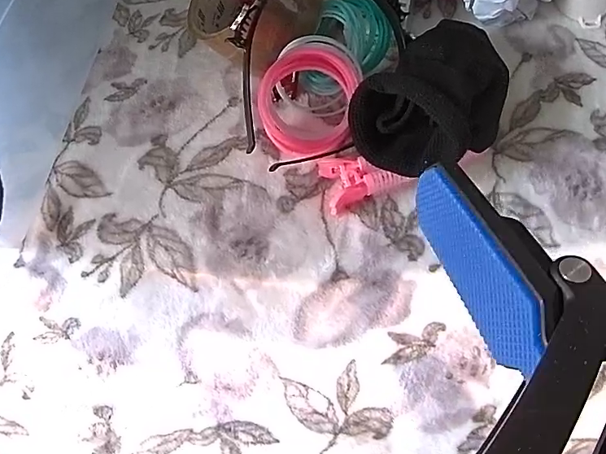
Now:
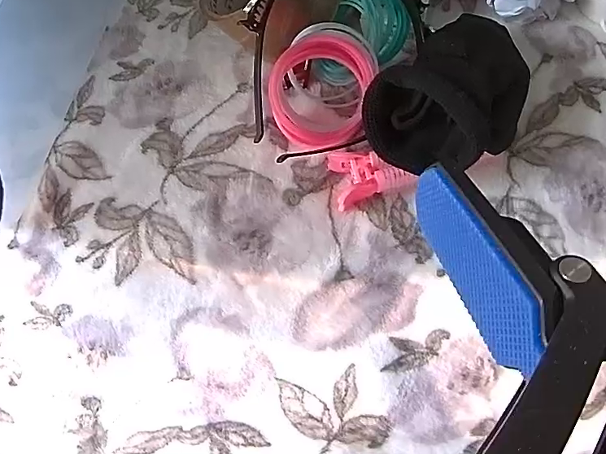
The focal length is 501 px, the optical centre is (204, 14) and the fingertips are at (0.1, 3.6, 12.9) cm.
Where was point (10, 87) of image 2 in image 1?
[8, 111]
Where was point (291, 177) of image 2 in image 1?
[284, 185]
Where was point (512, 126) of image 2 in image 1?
[494, 124]
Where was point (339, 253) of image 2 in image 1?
[334, 254]
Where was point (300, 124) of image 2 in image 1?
[290, 134]
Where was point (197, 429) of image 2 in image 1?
[207, 430]
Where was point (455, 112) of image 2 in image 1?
[437, 114]
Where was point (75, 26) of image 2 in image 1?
[67, 50]
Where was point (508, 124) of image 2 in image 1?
[489, 122]
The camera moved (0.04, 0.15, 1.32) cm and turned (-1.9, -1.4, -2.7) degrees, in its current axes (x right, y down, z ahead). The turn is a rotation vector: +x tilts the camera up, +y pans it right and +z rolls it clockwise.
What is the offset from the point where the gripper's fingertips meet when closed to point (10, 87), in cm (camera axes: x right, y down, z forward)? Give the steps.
In image 1: (8, 111)
Lens distortion: too large to triangulate
Estimated depth ≈ 30.1 cm
Right of the camera ≈ -12.3 cm
Down from the camera ≈ 4.7 cm
From the fingertips = (right, down, depth) - fingertips = (-12.3, 4.7, 30.1) - (0.1, 3.6, 12.9) = (-12.4, 1.1, 17.2) cm
Between the fingers? no
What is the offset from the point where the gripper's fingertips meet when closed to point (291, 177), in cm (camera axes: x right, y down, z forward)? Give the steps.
In image 1: (284, 185)
Lens distortion: small
Corrected for the turn = (284, 185) rotated by (1.9, 1.4, 2.7) degrees = (288, 171)
Shift in y = 171 - 177 = -6 px, too small to triangulate
Estimated depth ≈ 28.3 cm
Right of the camera ≈ 5.2 cm
Down from the camera ≈ 9.7 cm
From the fingertips = (right, down, depth) - fingertips = (5.2, 9.7, 28.3) - (0.1, 3.6, 12.9) = (5.1, 6.1, 15.4) cm
Between the fingers? no
